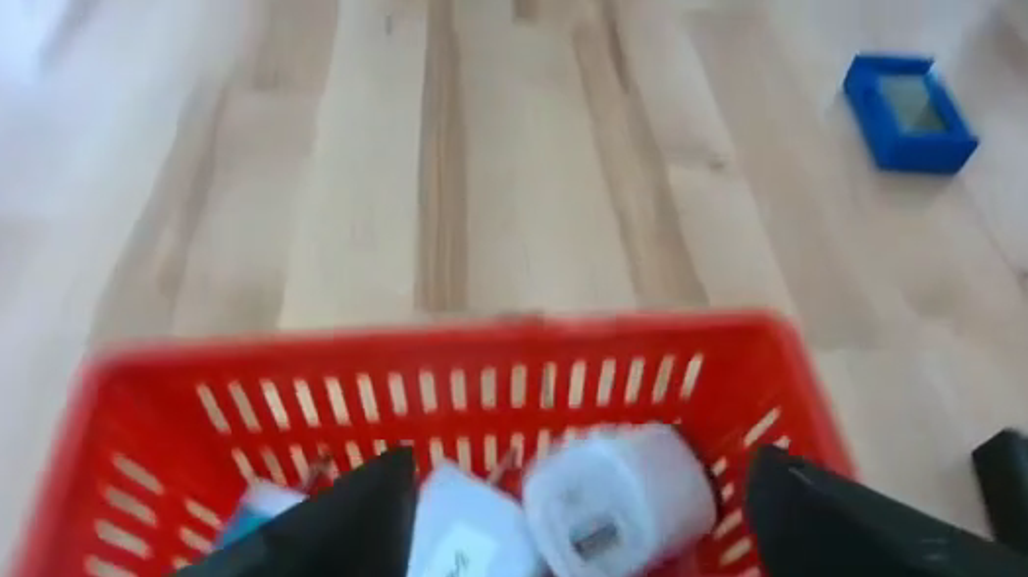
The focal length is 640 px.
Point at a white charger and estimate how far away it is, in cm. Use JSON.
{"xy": [618, 509], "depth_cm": 12.9}
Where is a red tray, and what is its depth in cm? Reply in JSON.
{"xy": [485, 395], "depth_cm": 15.3}
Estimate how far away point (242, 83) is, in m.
0.28
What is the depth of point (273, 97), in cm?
27.5
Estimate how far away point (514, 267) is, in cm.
22.5
